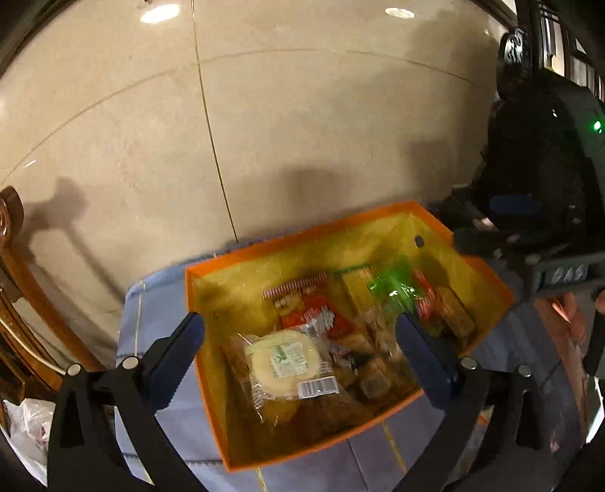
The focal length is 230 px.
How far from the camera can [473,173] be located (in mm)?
411

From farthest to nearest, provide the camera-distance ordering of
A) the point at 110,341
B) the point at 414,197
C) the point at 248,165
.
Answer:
1. the point at 110,341
2. the point at 414,197
3. the point at 248,165

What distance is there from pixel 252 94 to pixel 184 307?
0.32 meters

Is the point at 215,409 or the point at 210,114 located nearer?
the point at 215,409

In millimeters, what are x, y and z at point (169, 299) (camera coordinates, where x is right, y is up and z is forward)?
(-218, -79, 341)

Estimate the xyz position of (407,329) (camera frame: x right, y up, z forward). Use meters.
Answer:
(0.046, -0.033, 0.089)

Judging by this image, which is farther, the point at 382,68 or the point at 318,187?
the point at 318,187

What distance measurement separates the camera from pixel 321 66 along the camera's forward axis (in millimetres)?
229

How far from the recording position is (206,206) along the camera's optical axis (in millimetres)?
328

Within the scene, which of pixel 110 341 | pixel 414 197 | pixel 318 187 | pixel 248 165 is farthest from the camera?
pixel 110 341

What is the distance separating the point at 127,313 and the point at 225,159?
1.033ft

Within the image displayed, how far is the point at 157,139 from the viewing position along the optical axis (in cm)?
23.8

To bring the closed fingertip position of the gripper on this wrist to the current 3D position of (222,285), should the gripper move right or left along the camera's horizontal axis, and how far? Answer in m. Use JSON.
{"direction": "left", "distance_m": 0.100}

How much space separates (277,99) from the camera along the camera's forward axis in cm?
25.0

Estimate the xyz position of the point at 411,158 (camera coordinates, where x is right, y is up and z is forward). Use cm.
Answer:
(19.5, 16.3, 35.5)

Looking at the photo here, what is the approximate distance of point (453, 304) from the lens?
10.13 inches

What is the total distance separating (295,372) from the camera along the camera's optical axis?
16.6cm

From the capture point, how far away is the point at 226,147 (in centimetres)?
27.8

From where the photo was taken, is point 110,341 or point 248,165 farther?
point 110,341

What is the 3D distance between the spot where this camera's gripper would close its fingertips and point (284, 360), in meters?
0.07

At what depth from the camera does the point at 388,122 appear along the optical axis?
302 millimetres

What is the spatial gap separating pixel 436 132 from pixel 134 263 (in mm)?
600

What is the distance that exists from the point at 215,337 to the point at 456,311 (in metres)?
0.31

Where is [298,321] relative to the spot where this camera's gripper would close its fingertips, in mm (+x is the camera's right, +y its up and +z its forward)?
(-2, -51, 151)

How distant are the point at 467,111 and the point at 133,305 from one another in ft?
2.37

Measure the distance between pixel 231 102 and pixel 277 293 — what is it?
26.0 cm

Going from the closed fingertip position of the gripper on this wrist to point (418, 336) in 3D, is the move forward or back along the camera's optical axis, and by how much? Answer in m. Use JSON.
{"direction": "back", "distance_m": 0.051}
